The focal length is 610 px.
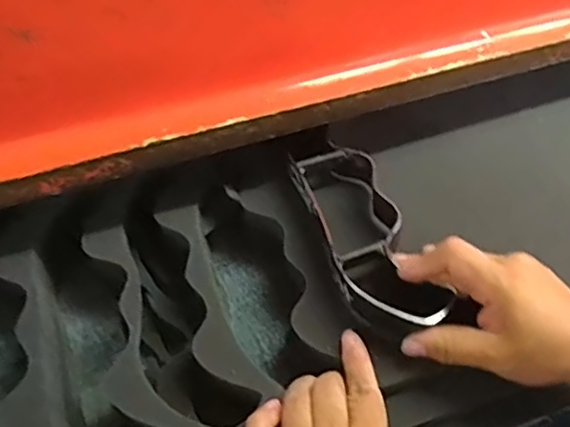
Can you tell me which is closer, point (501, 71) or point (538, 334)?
point (538, 334)

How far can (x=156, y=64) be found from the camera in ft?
1.308

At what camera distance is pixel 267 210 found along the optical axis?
471 millimetres

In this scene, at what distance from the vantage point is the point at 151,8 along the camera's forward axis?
1.234ft

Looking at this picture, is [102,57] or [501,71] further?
[501,71]

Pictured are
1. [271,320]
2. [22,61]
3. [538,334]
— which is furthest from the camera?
[271,320]

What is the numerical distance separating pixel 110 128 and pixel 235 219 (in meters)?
0.130

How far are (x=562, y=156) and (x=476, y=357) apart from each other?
0.246 m

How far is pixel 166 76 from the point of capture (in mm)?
404

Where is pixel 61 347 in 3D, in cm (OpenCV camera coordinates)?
(-14.9, 9.3, 43.6)

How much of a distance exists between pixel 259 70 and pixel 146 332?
206 millimetres

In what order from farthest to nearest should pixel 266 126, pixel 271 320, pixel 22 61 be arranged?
pixel 271 320
pixel 266 126
pixel 22 61

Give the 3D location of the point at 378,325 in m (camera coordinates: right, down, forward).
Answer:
(0.065, 0.076, 0.403)

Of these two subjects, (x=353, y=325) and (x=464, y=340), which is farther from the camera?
(x=353, y=325)

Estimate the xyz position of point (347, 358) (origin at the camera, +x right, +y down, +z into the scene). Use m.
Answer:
(0.041, 0.094, 0.384)

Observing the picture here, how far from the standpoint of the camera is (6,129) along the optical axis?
0.391 m

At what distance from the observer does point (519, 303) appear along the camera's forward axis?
335 millimetres

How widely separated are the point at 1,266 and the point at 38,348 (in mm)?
68

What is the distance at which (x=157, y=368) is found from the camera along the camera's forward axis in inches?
17.67

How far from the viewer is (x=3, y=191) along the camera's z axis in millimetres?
412

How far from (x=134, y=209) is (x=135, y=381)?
14.6 cm

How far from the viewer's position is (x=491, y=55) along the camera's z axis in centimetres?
45.7

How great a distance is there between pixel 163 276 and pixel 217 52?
18.3cm
